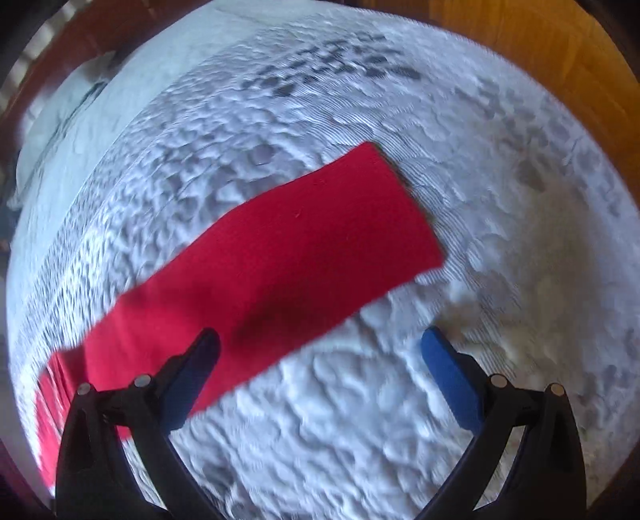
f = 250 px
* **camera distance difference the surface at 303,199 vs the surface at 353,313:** 2.1 cm
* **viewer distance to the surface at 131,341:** 14.3 cm
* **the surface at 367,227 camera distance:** 12.4 cm
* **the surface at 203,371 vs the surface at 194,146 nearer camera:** the surface at 203,371
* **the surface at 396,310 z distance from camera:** 11.1 cm
